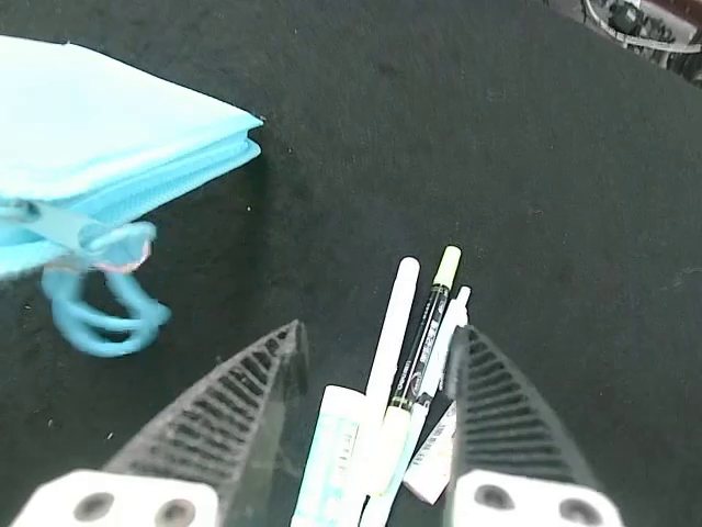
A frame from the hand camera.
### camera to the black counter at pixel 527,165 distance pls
The depth is 12.3 in.

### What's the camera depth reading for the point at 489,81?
It's roughly 12.9 in from the lens.

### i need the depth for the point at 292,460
Close to 9.5 in.

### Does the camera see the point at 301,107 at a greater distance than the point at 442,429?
yes

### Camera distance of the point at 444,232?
Somewhere near 11.4 in.

